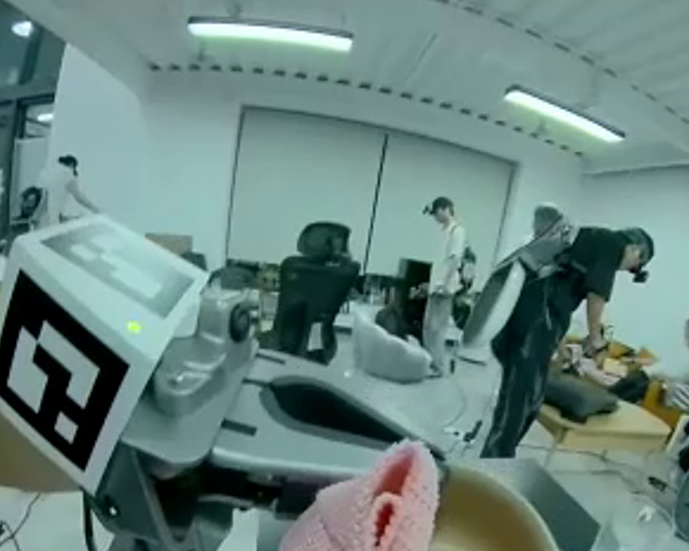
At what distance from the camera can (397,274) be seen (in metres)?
4.579

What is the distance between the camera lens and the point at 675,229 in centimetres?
298.1

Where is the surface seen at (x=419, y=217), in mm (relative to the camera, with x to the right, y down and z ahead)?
(932, -755, 4623)

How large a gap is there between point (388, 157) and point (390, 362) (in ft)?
8.809

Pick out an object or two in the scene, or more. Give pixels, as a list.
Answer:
- pink cloth [390, 537]

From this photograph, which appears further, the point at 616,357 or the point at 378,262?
the point at 378,262

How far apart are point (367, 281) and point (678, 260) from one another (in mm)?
3542

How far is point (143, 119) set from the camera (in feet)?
13.654

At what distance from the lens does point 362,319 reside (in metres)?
3.053

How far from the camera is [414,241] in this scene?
4.646 metres

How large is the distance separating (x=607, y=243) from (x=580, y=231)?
0.125 metres

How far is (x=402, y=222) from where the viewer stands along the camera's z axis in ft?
15.173

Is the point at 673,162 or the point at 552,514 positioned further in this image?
the point at 673,162

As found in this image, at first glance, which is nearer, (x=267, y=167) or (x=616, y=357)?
(x=616, y=357)

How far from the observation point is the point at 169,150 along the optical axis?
429.6cm

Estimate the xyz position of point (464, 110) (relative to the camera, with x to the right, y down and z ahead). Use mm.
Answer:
(1391, -2054, 4285)

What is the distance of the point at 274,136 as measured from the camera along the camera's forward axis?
4.462 m

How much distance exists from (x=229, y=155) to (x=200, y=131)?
0.458m
